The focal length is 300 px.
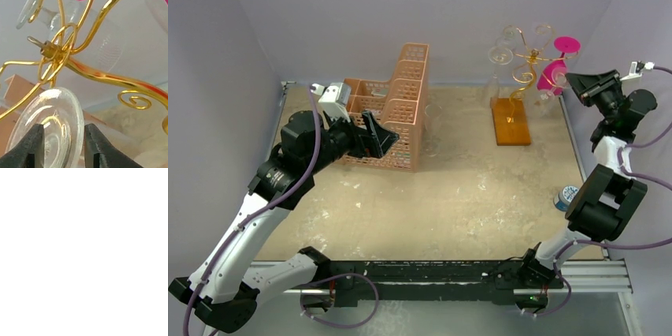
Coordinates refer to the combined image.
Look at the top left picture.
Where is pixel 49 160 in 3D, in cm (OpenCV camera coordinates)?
(-1.7, 3.8, 14.5)

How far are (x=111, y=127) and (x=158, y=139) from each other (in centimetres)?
15.5

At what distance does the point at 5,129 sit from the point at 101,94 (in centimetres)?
31.6

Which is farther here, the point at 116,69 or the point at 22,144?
the point at 116,69

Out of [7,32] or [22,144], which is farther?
[7,32]

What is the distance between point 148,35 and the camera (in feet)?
1.782

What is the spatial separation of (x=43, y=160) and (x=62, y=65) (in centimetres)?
9.6

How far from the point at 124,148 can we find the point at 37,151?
545 millimetres

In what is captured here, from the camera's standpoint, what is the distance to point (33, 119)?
0.173 meters

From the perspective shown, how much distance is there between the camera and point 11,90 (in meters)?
0.548

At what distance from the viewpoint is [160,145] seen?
0.557m

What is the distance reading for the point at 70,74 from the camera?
0.732 m

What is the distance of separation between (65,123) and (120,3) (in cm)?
38.7

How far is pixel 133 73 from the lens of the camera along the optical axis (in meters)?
0.658

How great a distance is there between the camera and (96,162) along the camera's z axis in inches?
3.95

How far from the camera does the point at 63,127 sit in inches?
5.80

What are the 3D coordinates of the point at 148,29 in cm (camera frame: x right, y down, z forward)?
(11.3, -9.4, 53.0)

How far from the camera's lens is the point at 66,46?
24.2cm

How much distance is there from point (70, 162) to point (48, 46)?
0.124m

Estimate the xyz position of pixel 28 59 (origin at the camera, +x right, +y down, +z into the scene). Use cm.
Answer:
(-14.0, -6.0, 73.7)
